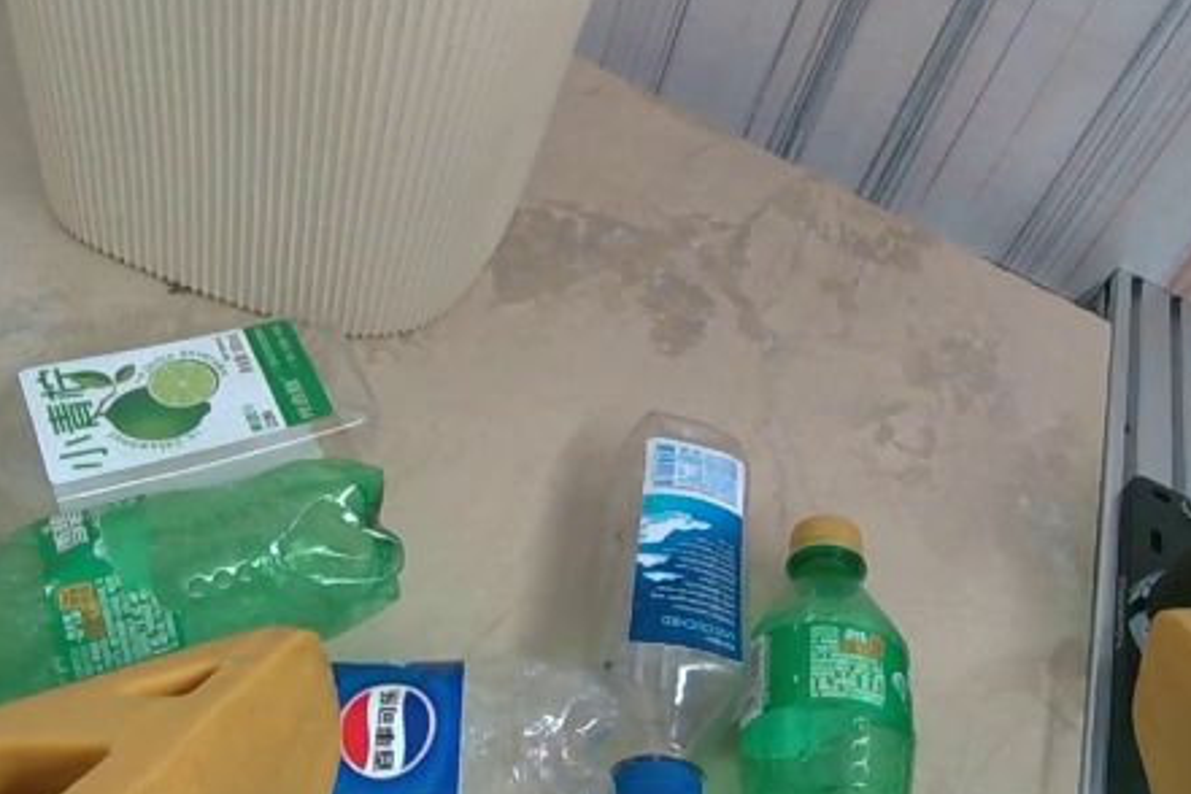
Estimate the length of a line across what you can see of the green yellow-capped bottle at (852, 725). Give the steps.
Actual span ≈ 5.9 cm
Opposite edges: (741, 725), (914, 725)
Span in the image = 914 - 741 = 173 px
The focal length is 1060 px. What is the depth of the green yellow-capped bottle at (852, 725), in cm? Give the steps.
Distance from the camera = focal length · actual span / span in the image = 1060 · 5.9 / 173 = 36.2 cm
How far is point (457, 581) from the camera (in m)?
0.402
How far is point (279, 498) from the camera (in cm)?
34.6
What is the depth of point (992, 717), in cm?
43.5
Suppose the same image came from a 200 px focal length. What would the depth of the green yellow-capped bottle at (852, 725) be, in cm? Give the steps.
Distance from the camera = focal length · actual span / span in the image = 200 · 5.9 / 173 = 6.8 cm
